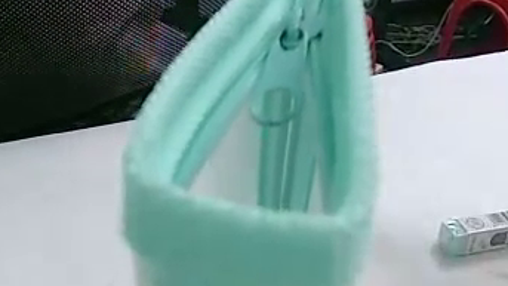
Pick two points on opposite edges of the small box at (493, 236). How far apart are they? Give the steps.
Actual size ≈ 2.0 cm
Endpoints: (490, 214), (496, 249)
Size in the image = √((496 − 490)² + (249 − 214)²) = 36 px
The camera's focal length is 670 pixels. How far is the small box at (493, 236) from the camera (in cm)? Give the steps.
Depth = focal length × actual size ÷ size in the image = 670 × 2.0 ÷ 36 = 37.2 cm
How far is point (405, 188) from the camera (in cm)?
43.5
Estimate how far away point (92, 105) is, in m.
0.69
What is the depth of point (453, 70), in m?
0.57
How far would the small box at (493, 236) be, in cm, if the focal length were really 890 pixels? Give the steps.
Depth = focal length × actual size ÷ size in the image = 890 × 2.0 ÷ 36 = 49.4 cm
